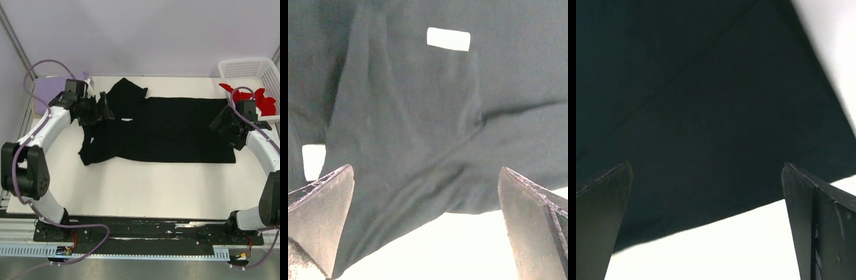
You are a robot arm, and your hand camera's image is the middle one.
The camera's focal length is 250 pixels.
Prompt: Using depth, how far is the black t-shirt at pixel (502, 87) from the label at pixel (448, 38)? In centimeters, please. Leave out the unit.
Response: 9.1

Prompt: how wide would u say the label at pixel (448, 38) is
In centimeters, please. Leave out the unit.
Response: 1.9

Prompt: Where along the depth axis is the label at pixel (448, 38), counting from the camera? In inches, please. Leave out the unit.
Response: 10.2

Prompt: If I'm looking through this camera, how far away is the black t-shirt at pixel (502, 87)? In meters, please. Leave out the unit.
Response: 0.302

